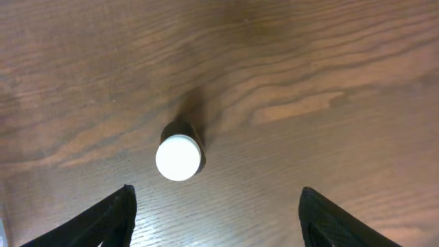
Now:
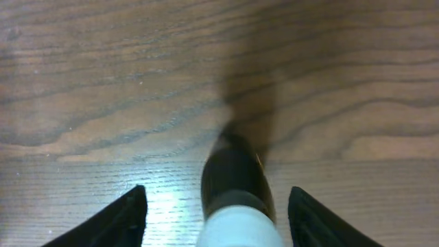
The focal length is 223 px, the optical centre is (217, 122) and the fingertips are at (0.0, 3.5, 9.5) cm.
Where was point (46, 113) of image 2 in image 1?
[46, 134]
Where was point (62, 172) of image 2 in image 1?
[62, 175]
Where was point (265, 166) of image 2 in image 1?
[204, 139]
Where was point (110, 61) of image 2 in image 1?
[90, 90]
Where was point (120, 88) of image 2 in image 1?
[100, 106]
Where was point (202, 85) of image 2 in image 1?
[156, 95]
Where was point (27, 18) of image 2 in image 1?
[25, 70]
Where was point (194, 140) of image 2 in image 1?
[155, 132]
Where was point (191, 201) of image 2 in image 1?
[160, 175]
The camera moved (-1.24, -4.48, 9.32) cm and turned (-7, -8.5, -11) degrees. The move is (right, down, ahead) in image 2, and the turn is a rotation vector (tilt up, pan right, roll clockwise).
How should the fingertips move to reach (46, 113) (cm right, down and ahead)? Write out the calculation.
In image 1: (46, 134)
Lens distortion: small
Without the rotation = (46, 134) rotated by (7, 8.5, 11) degrees = (95, 80)
Parallax in x = 95 - 46 = 49 px
Pixels from centre = 95 - 217 = -122 px
Depth = (focal length × move right - pixels from centre × move ahead) / parallax = (223 × (-1.24) - (-122) × 9.32) / 49 = (-276.52 - (-1137.04)) / 49 = 860.52 / 49 = 17.6 cm
Right of the camera = (x - centre x) × depth / focal length = (46 - 217) × 17.6 / 223 = -13.5 cm
Down from the camera = (y - centre y) × depth / focal length = (113 - 122) × 17.6 / 223 = -0.7 cm
Offset = (right, down, depth) - fingertips = (-13.5, -0.7, 17.6) - (0.0, 3.5, 9.5) = (-13.5, -4.2, 8.1) cm
Would the fingertips close on that exact spot? no
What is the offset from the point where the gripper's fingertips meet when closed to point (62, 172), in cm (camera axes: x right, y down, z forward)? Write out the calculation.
In image 1: (62, 175)
Lens distortion: small
Without the rotation = (62, 175) rotated by (7, 8.5, 11) degrees = (104, 119)
Parallax in y = 119 - 172 = -53 px
Pixels from centre = 119 - 122 = -3 px
Depth = (focal length × move down - pixels from centre × move ahead) / parallax = (223 × (-4.48) - (-3) × 9.32) / (-53) = (-999.04 - (-27.96)) / (-53) = -971.08 / (-53) = 18.3 cm
Right of the camera ≈ -12.9 cm
Down from the camera ≈ 4.2 cm
Offset = (right, down, depth) - fingertips = (-12.9, 4.2, 18.3) - (0.0, 3.5, 9.5) = (-12.9, 0.7, 8.8) cm
Would the fingertips close on that exact spot? no
